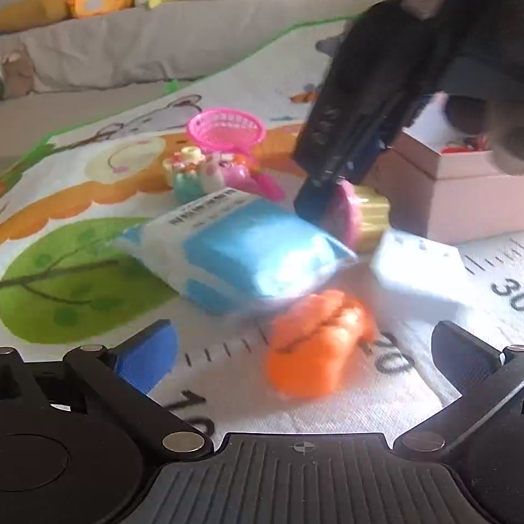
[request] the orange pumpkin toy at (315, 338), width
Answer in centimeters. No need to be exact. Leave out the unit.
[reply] 4
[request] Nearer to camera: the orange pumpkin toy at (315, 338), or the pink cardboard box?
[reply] orange pumpkin toy
